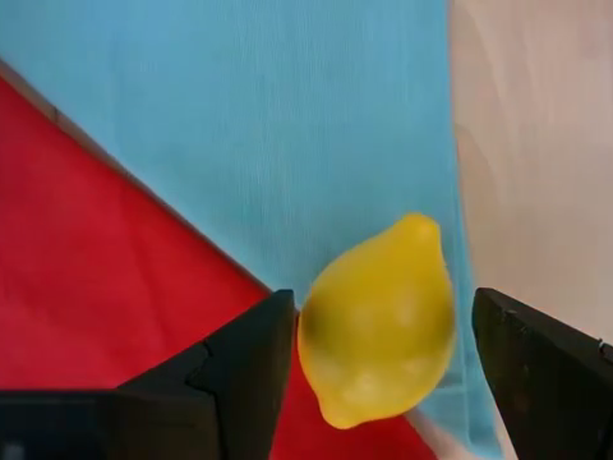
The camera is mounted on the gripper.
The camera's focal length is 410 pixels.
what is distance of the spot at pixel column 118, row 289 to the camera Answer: About 151 millimeters.
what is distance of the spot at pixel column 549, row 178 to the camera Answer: About 125 millimeters.
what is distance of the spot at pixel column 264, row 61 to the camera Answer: About 133 millimeters.
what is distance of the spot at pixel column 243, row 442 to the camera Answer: About 63 millimeters.
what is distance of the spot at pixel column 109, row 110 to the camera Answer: About 143 millimeters.
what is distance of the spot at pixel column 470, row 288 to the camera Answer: About 132 millimeters.
